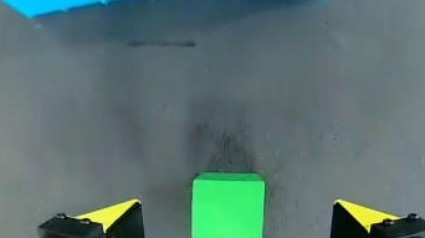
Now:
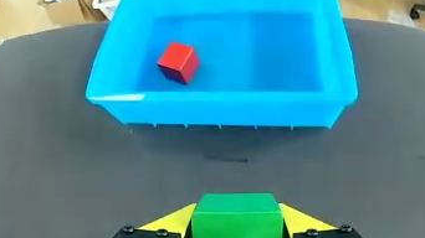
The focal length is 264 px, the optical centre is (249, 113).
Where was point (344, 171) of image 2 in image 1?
[350, 64]
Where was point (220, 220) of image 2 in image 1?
moved
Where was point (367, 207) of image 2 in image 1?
[385, 124]
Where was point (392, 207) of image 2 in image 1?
[418, 127]
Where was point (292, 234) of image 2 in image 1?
on the gripper
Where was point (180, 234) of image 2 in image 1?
on the gripper
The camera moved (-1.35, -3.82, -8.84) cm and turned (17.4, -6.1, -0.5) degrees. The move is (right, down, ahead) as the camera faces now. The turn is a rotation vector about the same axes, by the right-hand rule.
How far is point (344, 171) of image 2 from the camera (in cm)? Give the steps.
In image 1: (350, 64)
Lens distortion: too large to triangulate
Depth ≈ 22.6 cm
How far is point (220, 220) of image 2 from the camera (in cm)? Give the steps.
In image 1: it moved, so can't triangulate
Depth ≈ 8.5 cm
